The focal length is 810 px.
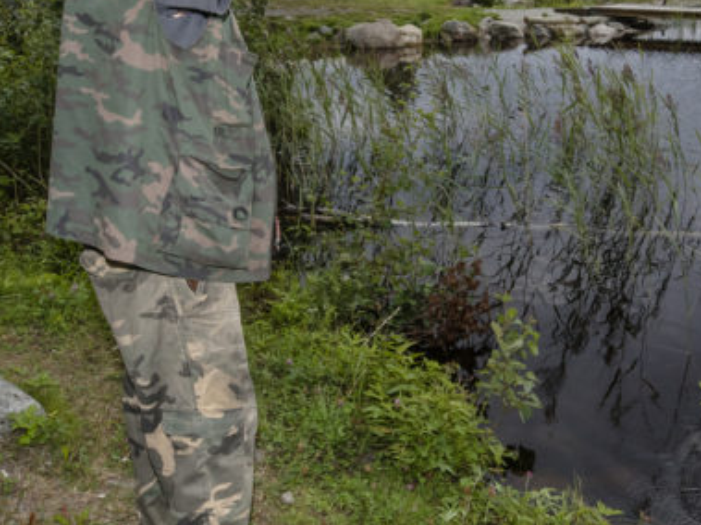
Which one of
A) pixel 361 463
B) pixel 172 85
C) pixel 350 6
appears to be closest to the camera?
pixel 172 85

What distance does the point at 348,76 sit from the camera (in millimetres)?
8310

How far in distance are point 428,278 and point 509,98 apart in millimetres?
6210

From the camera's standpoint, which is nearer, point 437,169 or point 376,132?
point 437,169

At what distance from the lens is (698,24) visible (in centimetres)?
2500

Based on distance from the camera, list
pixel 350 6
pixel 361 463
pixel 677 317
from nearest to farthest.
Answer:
pixel 361 463 → pixel 677 317 → pixel 350 6

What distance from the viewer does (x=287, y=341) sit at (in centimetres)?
533

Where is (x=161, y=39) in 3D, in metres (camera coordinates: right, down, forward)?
(-0.55, -0.67, 2.41)

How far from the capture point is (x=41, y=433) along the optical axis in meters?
4.05

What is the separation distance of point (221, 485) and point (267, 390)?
2077 mm

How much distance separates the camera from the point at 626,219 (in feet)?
26.5

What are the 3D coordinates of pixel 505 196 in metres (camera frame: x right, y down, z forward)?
(1.83, -0.78, 9.30)

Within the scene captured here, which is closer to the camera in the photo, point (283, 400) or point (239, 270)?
point (239, 270)

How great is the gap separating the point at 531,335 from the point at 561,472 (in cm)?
87

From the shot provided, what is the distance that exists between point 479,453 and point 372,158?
12.6 ft

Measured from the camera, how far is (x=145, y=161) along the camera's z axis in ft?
8.12

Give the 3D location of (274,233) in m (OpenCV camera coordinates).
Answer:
(-0.25, -0.11, 2.79)

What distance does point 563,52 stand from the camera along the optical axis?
834cm

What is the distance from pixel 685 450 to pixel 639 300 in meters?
2.26

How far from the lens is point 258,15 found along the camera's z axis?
7.77 metres

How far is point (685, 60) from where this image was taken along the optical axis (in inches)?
764

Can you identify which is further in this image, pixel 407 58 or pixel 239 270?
pixel 407 58

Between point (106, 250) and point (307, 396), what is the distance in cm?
250
